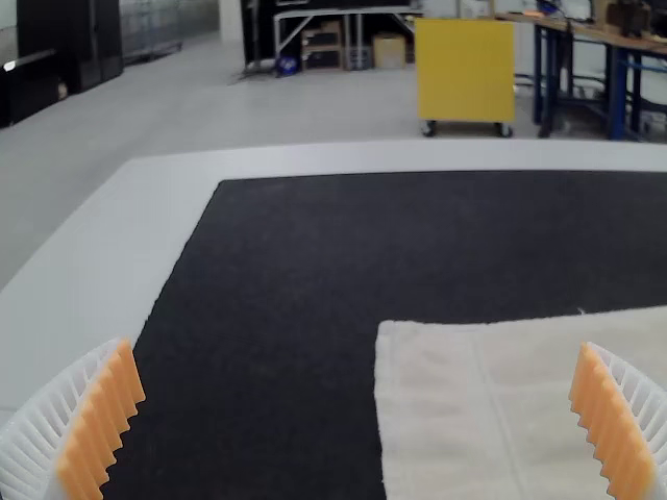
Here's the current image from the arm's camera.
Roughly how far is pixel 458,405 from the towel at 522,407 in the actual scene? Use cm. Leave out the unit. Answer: 4.9
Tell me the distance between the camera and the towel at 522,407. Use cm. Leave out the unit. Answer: 39.8
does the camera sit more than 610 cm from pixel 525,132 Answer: Nope
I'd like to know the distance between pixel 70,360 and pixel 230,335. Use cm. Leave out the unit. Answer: 15.8
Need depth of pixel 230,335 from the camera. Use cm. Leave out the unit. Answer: 49.6
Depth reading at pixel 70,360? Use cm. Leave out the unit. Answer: 45.9
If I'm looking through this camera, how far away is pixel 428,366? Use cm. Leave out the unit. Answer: 45.0
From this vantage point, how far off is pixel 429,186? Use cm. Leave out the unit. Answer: 81.8
